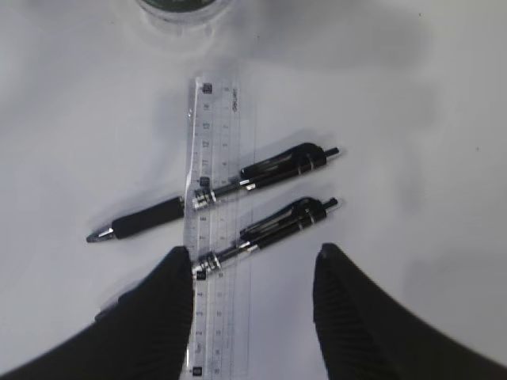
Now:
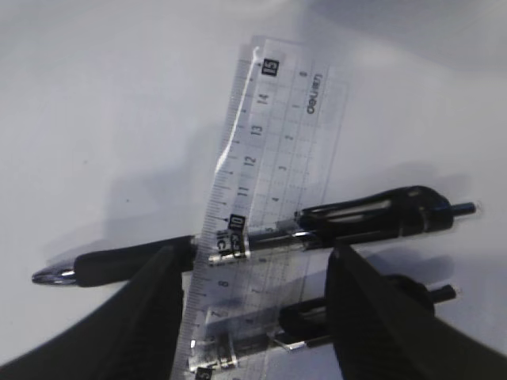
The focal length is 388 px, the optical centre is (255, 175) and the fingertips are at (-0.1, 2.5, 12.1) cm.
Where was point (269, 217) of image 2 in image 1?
[223, 175]
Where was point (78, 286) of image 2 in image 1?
[115, 239]
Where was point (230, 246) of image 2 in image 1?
[203, 196]
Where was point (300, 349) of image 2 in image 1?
[256, 251]
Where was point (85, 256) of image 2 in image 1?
[118, 220]
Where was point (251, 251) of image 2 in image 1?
[216, 198]
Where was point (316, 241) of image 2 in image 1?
[253, 186]
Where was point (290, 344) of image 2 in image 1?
[249, 248]
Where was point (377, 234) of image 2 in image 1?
[287, 174]
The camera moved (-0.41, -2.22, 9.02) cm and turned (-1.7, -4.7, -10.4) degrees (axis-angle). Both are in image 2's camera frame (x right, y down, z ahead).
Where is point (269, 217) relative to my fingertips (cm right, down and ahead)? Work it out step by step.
Match in image 1: (223, 175)
Lens distortion: small
Corrected for the turn = (223, 175) rotated by (1.7, 4.7, 10.4) degrees = (256, 161)
Shift in y = 161 - 217 = -56 px
Pixels from centre = 161 - 175 = -14 px
Depth = (focal length * move down - pixels from centre * move ahead) / shift = (388 * (-2.22) - (-14) * 9.02) / (-56) = (-861.36 - (-126.28)) / (-56) = -735.08 / (-56) = 13.1 cm
Right of the camera = (x - centre x) * depth / focal length = (269 - 255) * 13.1 / 388 = 0.5 cm
Down from the camera = (y - centre y) * depth / focal length = (217 - 175) * 13.1 / 388 = 1.4 cm
From the fingertips = (right, down, depth) - fingertips = (0.5, 1.4, 13.1) - (-0.1, 2.5, 12.1) = (0.6, -1.1, 1.0) cm
Is that point where the fingertips would close? maybe
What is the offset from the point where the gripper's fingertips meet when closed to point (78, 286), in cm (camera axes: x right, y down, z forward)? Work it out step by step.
Match in image 1: (115, 239)
Lens distortion: small
Corrected for the turn = (115, 239) rotated by (1.7, 4.7, 10.4) degrees = (142, 203)
Shift in y = 203 - 286 = -83 px
Pixels from centre = 203 - 175 = 28 px
Depth = (focal length * move down - pixels from centre * move ahead) / shift = (388 * (-2.22) - 28 * 9.02) / (-83) = (-861.36 - 252.56) / (-83) = -1113.92 / (-83) = 13.4 cm
Right of the camera = (x - centre x) * depth / focal length = (78 - 255) * 13.4 / 388 = -6.1 cm
Down from the camera = (y - centre y) * depth / focal length = (286 - 175) * 13.4 / 388 = 3.8 cm
From the fingertips = (right, down, depth) - fingertips = (-6.1, 3.8, 13.4) - (-0.1, 2.5, 12.1) = (-6.0, 1.3, 1.3) cm
Is that point where the fingertips would close? no
